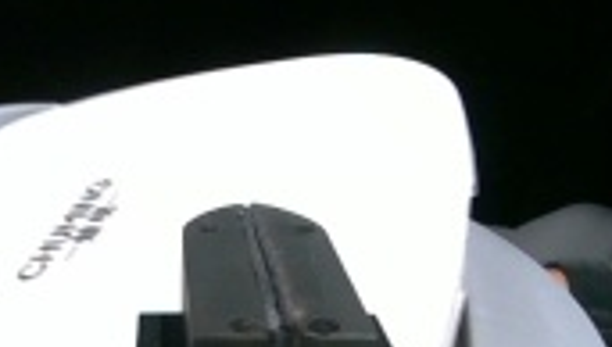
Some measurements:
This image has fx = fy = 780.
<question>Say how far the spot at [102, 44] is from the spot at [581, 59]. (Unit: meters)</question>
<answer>0.78</answer>
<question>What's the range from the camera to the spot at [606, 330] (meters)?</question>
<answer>0.46</answer>
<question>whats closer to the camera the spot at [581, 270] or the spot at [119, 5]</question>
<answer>spot at [581, 270]</answer>
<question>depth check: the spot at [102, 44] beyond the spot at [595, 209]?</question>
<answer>no</answer>
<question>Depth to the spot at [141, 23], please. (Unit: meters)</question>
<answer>1.29</answer>
